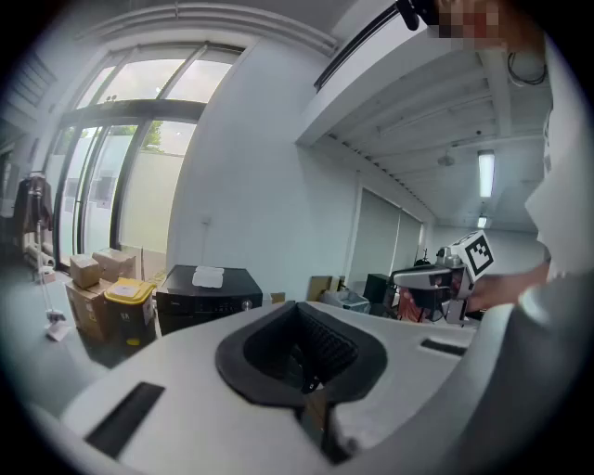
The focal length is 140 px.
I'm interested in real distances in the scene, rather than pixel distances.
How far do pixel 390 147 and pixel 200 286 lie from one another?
8.900ft

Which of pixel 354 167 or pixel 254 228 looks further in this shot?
pixel 354 167

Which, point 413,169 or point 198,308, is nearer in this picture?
point 198,308

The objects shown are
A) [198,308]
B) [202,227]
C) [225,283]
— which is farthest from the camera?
[202,227]

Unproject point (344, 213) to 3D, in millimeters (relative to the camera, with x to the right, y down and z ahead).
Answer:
(759, -326, 2129)

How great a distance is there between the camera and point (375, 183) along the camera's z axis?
250.1 centimetres

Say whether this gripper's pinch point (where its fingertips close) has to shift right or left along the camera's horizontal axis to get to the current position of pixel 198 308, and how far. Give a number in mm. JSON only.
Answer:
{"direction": "left", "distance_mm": 523}

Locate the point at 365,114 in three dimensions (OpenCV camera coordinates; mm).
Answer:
(799, -1398, 1239)

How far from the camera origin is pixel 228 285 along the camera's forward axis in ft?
2.650

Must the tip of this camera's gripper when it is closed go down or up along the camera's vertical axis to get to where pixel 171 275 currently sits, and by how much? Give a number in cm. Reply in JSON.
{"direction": "down", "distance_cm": 21.0}

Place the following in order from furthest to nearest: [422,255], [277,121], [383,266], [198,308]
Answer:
[422,255] → [383,266] → [277,121] → [198,308]

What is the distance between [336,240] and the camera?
2.076 metres

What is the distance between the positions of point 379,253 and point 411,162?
1956 millimetres

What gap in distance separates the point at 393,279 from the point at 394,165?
9.296 feet

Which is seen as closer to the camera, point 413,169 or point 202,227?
point 202,227

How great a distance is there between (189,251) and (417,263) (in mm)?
5460

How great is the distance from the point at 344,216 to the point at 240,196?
153.5cm

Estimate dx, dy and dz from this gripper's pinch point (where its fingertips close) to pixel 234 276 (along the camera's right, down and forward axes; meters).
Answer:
(-0.483, 0.265, 0.889)

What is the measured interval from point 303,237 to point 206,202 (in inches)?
47.22

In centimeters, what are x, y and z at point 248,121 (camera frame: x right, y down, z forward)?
(-58.6, -138.2, 138.4)

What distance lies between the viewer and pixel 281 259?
1693 millimetres

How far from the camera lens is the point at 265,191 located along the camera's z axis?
61.46 inches

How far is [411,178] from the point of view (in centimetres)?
234.4

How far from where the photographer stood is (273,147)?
155.7 cm

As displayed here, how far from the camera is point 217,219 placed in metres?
1.355

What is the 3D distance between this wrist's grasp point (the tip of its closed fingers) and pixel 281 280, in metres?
1.695

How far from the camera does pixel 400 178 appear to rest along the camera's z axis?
2.525 metres
